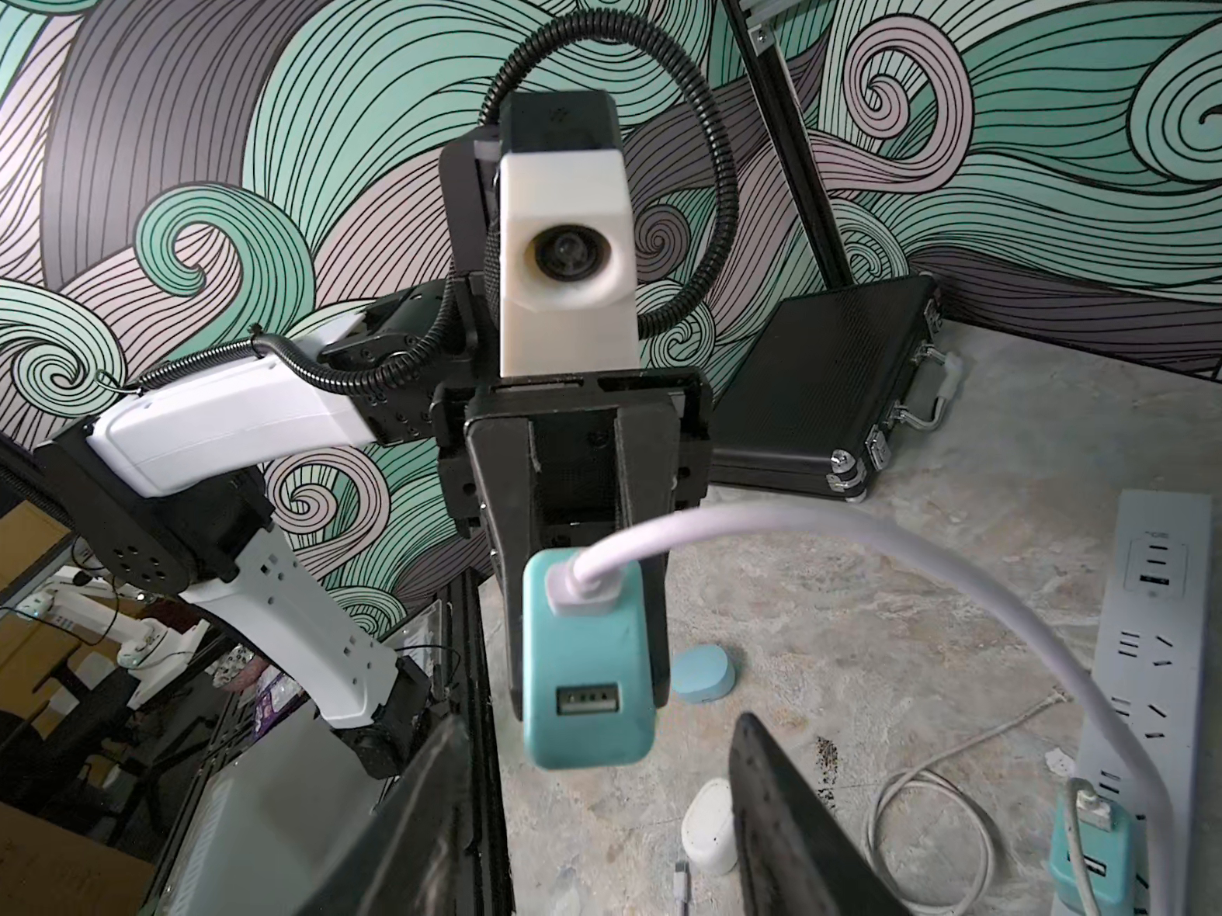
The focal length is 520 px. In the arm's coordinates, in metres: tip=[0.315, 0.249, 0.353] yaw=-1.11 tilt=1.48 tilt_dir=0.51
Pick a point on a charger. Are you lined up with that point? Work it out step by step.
Charger: pixel (585, 670)
Where the gripper would land if lowered vertically: (599, 753)
Gap right in the image ~ 0.001 m
Gap up in the image ~ 0.012 m
Image right, in the arm's axes = (cos(yaw), sin(yaw)) = (cos(-1.11), sin(-1.11)) = (0.445, -0.896)
Image up, in the arm's axes = (-sin(yaw), cos(yaw)) = (0.896, 0.445)
Move = gap right * image right + gap up * image up = 0.001 * (0.445, -0.896) + 0.012 * (0.896, 0.445) = (0.011, 0.004) m
New position = tip + move = (0.315, 0.249) + (0.011, 0.004) = (0.326, 0.253) m
Distance to move = sqrt(0.011**2 + 0.004**2) = 0.012 m
Lined up (within 0.02 m)? 0.012 < 0.02, so yes
